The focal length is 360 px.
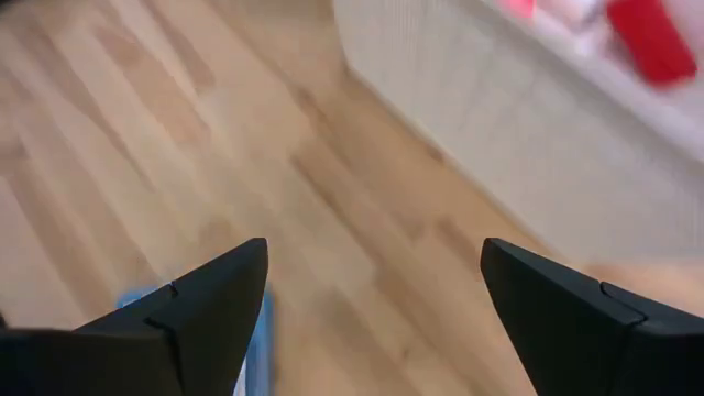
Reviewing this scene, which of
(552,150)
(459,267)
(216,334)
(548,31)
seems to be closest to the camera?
(216,334)

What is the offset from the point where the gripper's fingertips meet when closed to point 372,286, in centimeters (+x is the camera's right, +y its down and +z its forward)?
(1.1, 6.9, 24.7)

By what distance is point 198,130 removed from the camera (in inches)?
15.95

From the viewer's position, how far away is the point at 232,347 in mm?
81

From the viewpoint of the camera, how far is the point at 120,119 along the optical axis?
0.415 meters

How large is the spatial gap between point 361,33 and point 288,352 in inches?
12.12

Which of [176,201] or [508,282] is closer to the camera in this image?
[508,282]

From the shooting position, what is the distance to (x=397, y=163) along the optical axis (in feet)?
1.270

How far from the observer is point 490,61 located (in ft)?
0.708

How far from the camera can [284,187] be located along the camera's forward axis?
38.4 centimetres

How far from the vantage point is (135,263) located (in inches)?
14.52

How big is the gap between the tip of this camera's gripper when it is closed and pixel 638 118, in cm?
14.6

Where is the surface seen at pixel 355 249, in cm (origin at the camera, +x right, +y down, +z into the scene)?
(0.5, 5.1, 36.6)

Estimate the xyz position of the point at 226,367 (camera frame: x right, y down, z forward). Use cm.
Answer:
(-2.7, 3.7, 7.8)

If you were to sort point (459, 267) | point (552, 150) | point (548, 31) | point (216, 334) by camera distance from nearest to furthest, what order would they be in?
point (216, 334) < point (548, 31) < point (552, 150) < point (459, 267)

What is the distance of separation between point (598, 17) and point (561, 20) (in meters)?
0.041

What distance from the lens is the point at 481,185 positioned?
372 millimetres

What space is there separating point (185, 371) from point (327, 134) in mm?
351

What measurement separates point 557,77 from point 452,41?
74mm

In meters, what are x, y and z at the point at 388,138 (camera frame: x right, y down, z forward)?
(0.042, -0.067, 0.394)

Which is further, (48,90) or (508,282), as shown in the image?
(48,90)

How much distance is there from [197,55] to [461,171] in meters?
0.341

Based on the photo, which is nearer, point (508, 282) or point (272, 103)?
point (508, 282)

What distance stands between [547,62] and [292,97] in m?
0.288

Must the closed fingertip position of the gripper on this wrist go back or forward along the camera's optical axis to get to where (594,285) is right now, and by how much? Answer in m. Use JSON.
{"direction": "back", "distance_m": 0.035}

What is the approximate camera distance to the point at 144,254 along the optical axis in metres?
0.371

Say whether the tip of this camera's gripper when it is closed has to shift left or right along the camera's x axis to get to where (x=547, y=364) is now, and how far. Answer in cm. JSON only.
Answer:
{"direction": "right", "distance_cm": 3.3}
